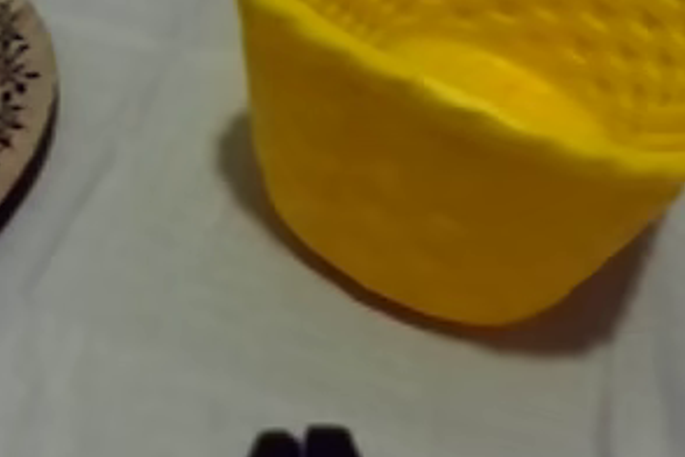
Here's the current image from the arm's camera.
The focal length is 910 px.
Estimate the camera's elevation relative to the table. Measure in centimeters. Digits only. 26.5
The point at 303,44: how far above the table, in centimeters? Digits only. 9.9
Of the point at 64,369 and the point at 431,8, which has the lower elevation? point at 64,369
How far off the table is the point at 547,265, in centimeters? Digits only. 5.0
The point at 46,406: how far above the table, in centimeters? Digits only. 0.0
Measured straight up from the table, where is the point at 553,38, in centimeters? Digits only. 3.4
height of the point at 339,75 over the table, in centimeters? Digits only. 9.7
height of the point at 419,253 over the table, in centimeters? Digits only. 3.7
